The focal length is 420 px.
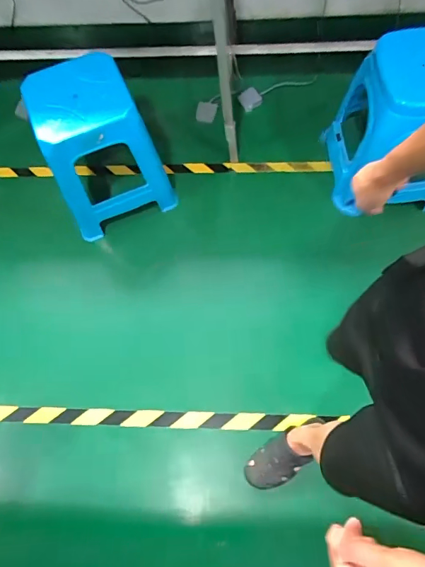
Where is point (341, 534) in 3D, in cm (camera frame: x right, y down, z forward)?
(13.2, 25.7, 44.5)

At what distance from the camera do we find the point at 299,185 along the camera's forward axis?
61.66 inches

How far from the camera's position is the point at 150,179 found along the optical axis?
4.376 ft

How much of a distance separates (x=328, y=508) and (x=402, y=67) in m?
1.292

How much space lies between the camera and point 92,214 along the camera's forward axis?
53.81 inches

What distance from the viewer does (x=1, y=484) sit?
1.216m

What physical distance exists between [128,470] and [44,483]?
251mm

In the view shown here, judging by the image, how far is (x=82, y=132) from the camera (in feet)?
3.650

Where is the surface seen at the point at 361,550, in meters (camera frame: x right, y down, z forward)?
(0.143, 0.256, 0.418)

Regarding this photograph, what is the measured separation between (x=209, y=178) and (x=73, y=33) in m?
0.933

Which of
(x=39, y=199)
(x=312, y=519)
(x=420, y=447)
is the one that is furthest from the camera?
(x=39, y=199)

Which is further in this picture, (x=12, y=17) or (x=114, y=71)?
(x=12, y=17)

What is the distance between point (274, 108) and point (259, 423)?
1.146 m

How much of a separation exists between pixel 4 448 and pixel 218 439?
63.2cm

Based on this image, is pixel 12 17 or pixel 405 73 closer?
pixel 405 73

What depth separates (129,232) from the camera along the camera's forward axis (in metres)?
1.512

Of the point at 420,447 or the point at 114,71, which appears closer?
the point at 420,447

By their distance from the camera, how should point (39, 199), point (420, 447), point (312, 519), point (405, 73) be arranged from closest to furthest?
point (420, 447), point (312, 519), point (405, 73), point (39, 199)

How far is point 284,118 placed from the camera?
162.8 centimetres

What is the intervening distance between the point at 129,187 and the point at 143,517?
1.155m

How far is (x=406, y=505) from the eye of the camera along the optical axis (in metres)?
0.578

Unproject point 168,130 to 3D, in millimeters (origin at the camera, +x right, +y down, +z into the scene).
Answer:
(-167, -573, 1537)

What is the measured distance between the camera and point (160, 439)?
1.254m
